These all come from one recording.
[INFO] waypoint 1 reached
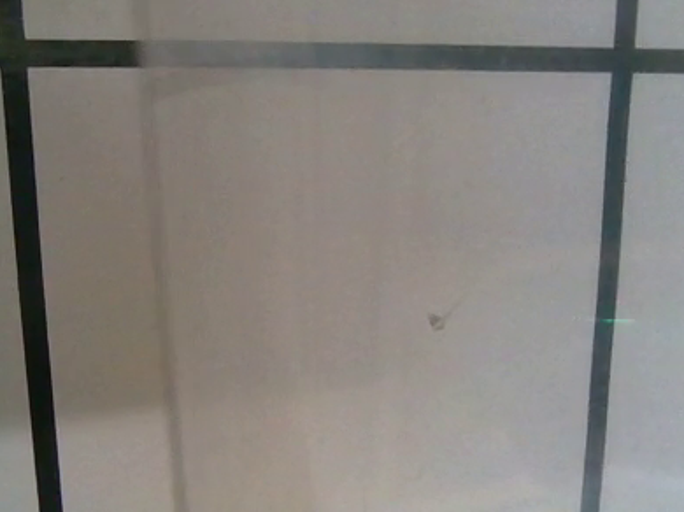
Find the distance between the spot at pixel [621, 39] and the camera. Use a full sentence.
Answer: The spot at pixel [621, 39] is at a depth of 12.5cm.
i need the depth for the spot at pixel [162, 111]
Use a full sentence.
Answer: The image puts the spot at pixel [162, 111] at a depth of 10.9cm.
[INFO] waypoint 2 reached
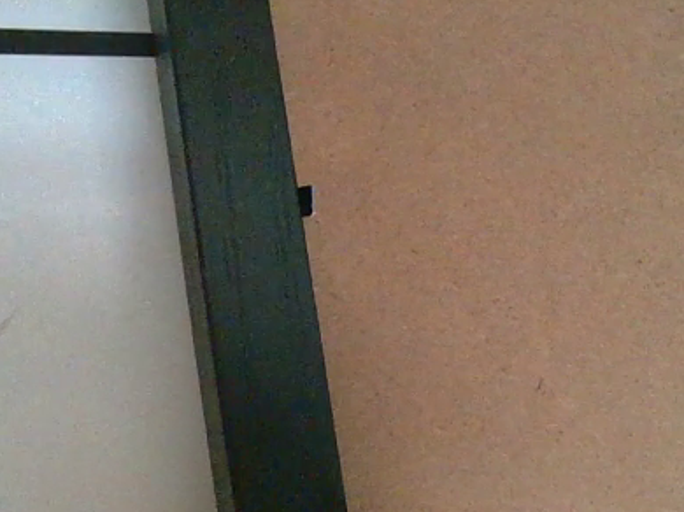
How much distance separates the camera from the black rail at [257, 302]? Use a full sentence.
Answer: From the viewpoint of this photo, the black rail at [257, 302] is 9.3cm away.
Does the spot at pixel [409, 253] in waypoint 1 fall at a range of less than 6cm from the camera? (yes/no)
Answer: no
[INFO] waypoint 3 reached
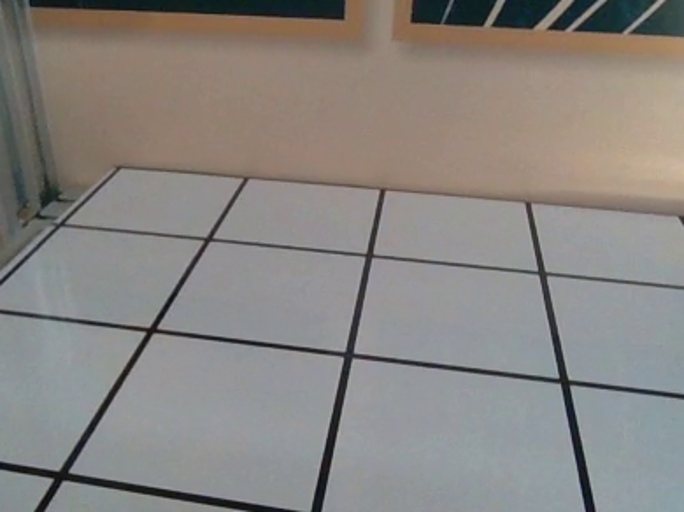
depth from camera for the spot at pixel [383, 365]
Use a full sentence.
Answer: The z-distance from the camera to the spot at pixel [383, 365] is 32.6cm.
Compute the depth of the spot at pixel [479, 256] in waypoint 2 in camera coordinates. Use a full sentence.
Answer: Along the camera's viewing axis, the spot at pixel [479, 256] in waypoint 2 is 12.1cm out.
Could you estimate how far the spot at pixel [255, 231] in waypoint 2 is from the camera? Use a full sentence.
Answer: The distance between the lens and the spot at pixel [255, 231] in waypoint 2 is 9.5cm.
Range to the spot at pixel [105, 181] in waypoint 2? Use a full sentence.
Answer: The range from the camera to the spot at pixel [105, 181] in waypoint 2 is 10.2cm.
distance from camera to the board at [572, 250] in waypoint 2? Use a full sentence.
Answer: The camera is separated from the board at [572, 250] in waypoint 2 by 12.8cm.
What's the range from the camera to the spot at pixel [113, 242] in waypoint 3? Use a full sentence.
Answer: The z-distance from the camera to the spot at pixel [113, 242] in waypoint 3 is 41.8cm.
